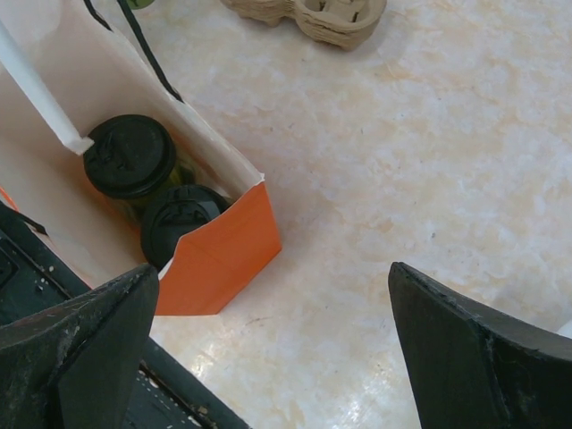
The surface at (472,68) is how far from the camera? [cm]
The camera is 51.1 centimeters from the surface at (472,68).
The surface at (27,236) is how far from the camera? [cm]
The camera is 49.4 centimeters from the surface at (27,236).
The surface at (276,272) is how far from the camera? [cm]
The camera is 46.4 centimeters from the surface at (276,272).
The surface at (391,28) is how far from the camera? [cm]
The camera is 53.0 centimeters from the surface at (391,28).
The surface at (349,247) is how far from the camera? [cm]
The camera is 46.6 centimeters from the surface at (349,247).
